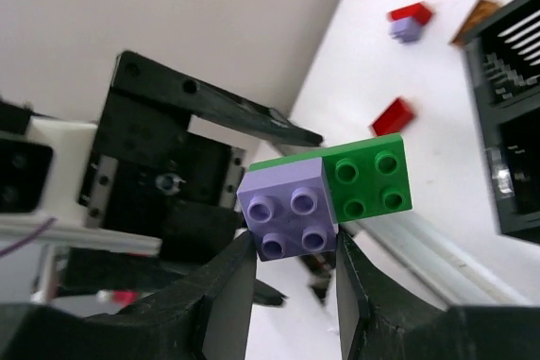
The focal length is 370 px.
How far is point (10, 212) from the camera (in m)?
0.188
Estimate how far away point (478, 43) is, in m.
0.319
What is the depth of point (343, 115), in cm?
66.1
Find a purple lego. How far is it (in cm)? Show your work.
Position in the image: (284, 199)
Opposite edges: (277, 166), (297, 255)
Apparent size = √((297 − 277)² + (255 − 166)²) = 91 px
True size ≈ 3.4 cm
Depth = focal length × true size / apparent size = 370 × 3.4 / 91 = 13.8 cm
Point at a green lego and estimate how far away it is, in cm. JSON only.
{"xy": [365, 171], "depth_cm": 14.7}
